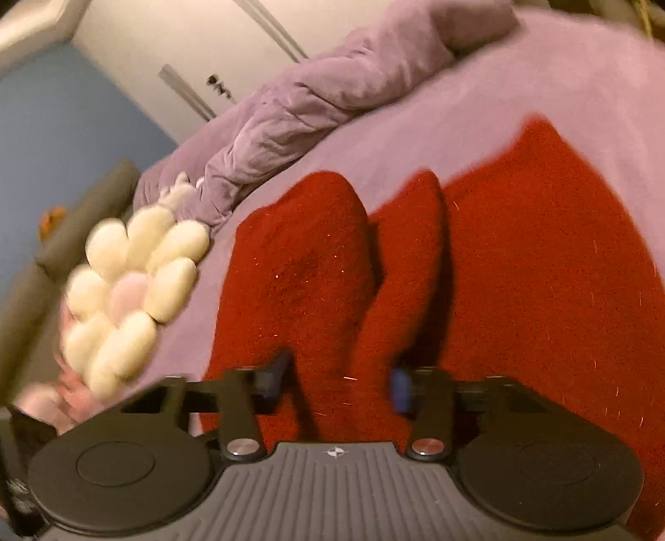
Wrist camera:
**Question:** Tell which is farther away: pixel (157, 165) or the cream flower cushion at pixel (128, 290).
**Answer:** Pixel (157, 165)

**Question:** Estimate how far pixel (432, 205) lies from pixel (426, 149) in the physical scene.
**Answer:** Approximately 22.6cm

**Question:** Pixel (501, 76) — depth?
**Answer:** Approximately 35.5cm

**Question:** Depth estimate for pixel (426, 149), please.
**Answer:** Approximately 35.7cm

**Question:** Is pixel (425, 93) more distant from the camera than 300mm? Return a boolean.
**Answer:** True

